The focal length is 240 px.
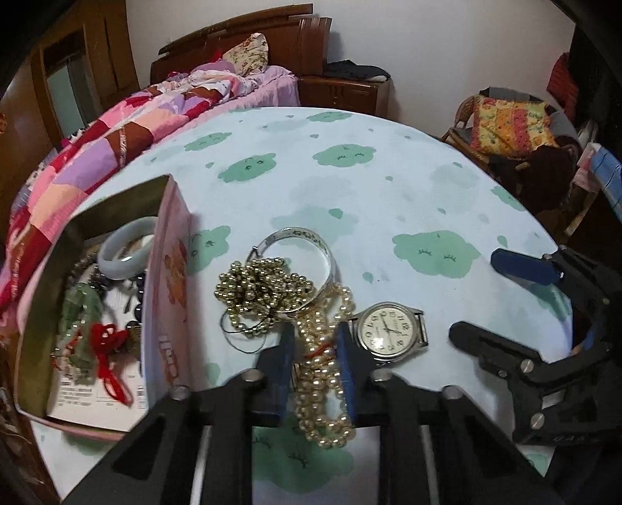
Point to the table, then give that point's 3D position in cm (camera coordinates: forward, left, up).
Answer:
(389, 187), at (20.6, -7.0, 7.5)

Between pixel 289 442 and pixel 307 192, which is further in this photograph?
pixel 307 192

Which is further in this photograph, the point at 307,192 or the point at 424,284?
the point at 307,192

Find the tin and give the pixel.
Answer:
(170, 279)

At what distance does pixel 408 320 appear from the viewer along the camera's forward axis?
12.1cm

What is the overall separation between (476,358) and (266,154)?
0.898ft

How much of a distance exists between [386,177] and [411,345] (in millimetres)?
166

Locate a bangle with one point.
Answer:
(311, 248)

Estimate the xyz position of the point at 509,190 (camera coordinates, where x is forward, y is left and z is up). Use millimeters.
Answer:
(630, -727, 285)

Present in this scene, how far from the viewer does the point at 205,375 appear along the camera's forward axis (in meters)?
0.116

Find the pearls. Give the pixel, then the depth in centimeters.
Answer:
[322, 373], 11.4 centimeters

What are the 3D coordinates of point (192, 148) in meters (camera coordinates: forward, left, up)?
(0.272, 0.169, 0.166)

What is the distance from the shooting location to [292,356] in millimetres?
100

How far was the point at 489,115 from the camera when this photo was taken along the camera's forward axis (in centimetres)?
66.7

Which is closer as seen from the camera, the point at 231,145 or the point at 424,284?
the point at 424,284

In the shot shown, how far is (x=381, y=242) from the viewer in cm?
16.8

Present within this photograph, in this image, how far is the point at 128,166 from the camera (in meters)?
0.270

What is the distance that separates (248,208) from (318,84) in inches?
57.75

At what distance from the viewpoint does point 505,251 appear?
0.133 m

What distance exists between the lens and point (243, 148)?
0.260 meters

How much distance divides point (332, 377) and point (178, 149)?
0.350m
